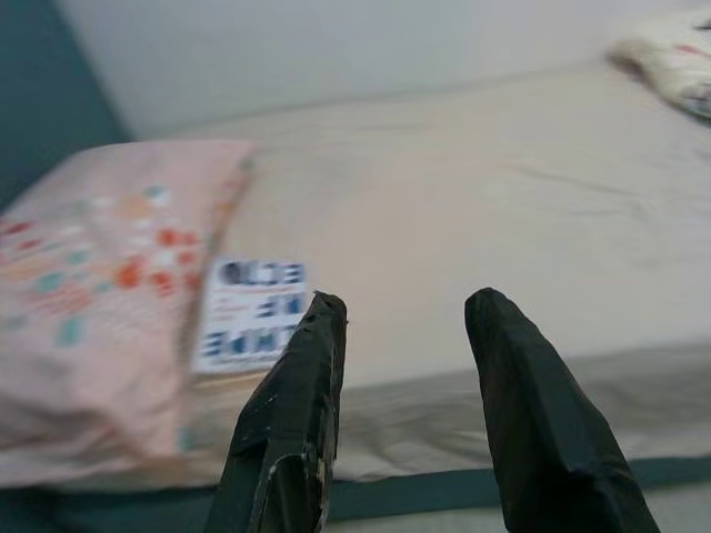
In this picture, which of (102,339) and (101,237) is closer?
(102,339)

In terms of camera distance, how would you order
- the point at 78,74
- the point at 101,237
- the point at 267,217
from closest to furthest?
the point at 101,237 → the point at 267,217 → the point at 78,74

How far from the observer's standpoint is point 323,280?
2.220 ft

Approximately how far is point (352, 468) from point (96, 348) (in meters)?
0.348

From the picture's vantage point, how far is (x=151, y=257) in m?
0.618

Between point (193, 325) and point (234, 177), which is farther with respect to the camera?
point (234, 177)

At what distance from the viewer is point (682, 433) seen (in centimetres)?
60.1

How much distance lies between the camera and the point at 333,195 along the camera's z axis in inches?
32.82

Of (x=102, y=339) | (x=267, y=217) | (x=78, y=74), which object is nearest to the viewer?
(x=102, y=339)

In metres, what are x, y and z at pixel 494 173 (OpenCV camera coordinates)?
(0.244, -0.166, 0.827)

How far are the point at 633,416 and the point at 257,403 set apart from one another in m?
0.643

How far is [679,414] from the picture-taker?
0.577 metres

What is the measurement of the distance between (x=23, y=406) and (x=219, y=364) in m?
0.209

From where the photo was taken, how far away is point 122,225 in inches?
25.13

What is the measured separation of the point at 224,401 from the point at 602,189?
0.680m

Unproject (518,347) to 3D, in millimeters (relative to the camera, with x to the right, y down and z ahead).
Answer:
(27, 14, 79)

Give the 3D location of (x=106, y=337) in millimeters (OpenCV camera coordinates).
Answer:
(-292, 83, 516)

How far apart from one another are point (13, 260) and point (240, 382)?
0.323 metres

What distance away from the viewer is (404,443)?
1.920 ft

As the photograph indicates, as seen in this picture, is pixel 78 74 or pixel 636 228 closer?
pixel 636 228

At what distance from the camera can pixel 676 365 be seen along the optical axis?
0.522 metres

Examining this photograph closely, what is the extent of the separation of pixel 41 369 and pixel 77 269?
128mm

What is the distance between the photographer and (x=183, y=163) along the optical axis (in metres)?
0.791
